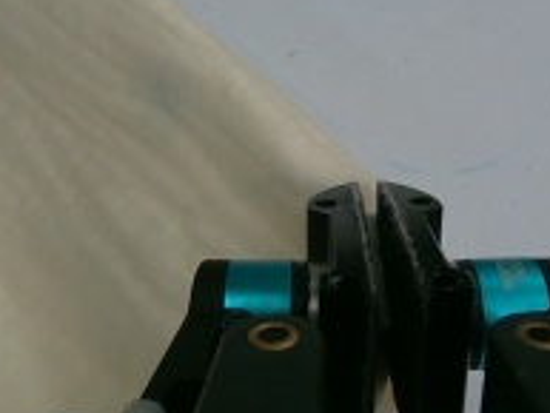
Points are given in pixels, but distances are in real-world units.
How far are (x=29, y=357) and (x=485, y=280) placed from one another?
10.8 cm

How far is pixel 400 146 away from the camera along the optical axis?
7.58 inches

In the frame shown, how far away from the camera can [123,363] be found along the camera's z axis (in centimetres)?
14.2

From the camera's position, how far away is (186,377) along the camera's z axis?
0.07 metres

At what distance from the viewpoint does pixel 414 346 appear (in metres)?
0.08

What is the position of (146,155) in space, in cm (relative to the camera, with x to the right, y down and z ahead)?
(-2.6, -1.1, 13.0)

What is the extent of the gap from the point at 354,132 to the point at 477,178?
40mm

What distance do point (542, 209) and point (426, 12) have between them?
93 mm

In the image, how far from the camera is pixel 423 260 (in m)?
0.08

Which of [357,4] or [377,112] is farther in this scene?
[357,4]

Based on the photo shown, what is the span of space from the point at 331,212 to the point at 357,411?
29 millimetres

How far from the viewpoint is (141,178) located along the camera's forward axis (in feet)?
0.43

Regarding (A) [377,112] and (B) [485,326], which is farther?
(A) [377,112]

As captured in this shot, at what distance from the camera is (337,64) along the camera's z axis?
212 mm

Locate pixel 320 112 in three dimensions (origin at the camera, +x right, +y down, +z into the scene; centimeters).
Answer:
(1.5, -3.0, 19.7)

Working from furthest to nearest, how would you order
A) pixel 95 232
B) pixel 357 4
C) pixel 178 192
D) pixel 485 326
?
pixel 357 4 > pixel 95 232 > pixel 178 192 > pixel 485 326

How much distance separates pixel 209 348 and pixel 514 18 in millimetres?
214

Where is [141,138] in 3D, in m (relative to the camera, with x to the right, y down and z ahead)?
(-0.028, -0.014, 0.131)

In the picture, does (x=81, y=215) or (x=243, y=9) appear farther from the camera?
(x=243, y=9)

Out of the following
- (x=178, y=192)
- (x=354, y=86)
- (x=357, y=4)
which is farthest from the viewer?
(x=357, y=4)

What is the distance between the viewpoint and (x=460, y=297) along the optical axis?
74 millimetres

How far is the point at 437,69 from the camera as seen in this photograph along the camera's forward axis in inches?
8.50
